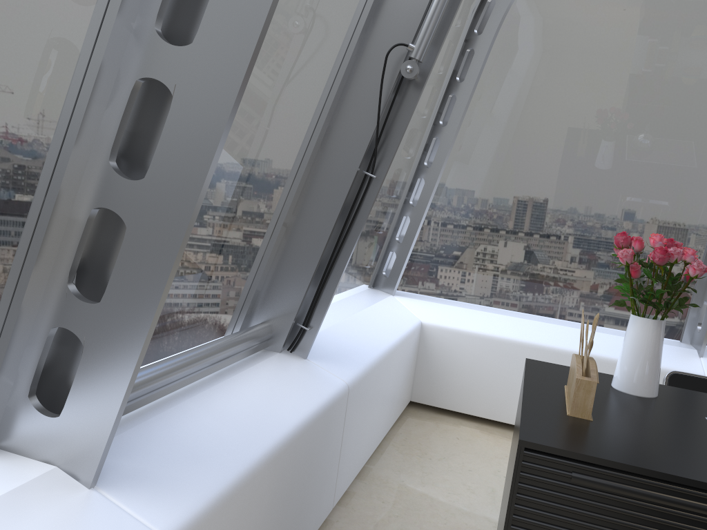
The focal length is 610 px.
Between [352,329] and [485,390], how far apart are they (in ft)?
4.23

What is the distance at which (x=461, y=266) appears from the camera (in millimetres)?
4609

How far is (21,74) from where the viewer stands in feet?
3.67

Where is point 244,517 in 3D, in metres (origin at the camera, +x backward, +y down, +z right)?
(-1.76, 0.73, -0.31)

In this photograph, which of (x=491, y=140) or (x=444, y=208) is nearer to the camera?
(x=491, y=140)

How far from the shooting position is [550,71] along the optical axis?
155 inches

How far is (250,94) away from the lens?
6.18ft

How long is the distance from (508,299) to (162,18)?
3.73 meters

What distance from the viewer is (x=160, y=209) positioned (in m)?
1.29

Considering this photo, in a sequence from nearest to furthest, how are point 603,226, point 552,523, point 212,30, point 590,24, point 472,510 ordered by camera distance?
1. point 212,30
2. point 552,523
3. point 472,510
4. point 590,24
5. point 603,226

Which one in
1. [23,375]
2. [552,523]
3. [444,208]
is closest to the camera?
[23,375]

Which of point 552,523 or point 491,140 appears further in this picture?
point 491,140

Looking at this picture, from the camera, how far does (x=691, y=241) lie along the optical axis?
4016 millimetres

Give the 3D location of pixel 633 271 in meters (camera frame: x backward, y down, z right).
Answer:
(-2.17, 0.02, 0.99)

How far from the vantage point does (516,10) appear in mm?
3880

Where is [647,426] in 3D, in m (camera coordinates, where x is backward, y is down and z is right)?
(-1.90, 0.50, 0.91)

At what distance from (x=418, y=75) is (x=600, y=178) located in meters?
2.14

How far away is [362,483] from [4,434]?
79.1 inches

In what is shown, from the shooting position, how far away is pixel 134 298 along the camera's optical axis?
4.36ft

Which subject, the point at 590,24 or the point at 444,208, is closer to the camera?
the point at 590,24

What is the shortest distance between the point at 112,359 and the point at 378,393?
2057 mm

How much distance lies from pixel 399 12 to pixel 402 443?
8.06 feet

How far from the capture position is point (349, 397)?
8.83 feet
